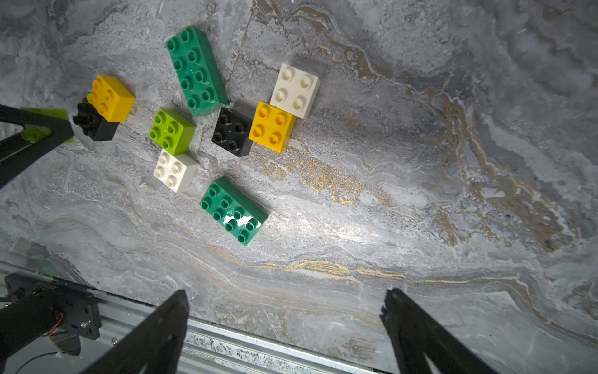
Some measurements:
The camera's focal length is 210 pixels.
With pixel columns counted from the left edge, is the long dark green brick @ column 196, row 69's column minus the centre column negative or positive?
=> Negative
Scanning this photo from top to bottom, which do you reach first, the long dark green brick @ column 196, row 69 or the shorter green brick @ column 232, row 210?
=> The long dark green brick
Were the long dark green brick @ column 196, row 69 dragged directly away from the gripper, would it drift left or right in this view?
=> Left
